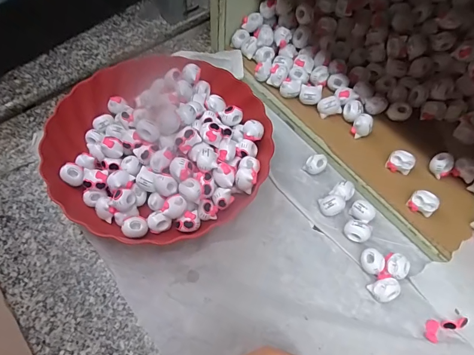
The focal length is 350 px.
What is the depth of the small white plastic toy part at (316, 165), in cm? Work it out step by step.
Edge pixels: (304, 164), (327, 164)
Real size ≈ 2.7 cm
Size in the image = 327 - 304 = 23 px
Depth = focal length × real size / size in the image = 350 × 2.7 / 23 = 41.1 cm
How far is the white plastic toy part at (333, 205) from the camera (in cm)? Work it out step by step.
Edge pixels: (318, 204), (345, 204)
Real size ≈ 3.0 cm
Size in the image = 345 - 318 = 27 px
Depth = focal length × real size / size in the image = 350 × 3.0 / 27 = 38.9 cm
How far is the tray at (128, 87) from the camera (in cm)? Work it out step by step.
Edge pixels: (37, 149), (274, 149)
Real size ≈ 26.6 cm
Size in the image = 274 - 37 = 237 px
Depth = focal length × real size / size in the image = 350 × 26.6 / 237 = 39.3 cm
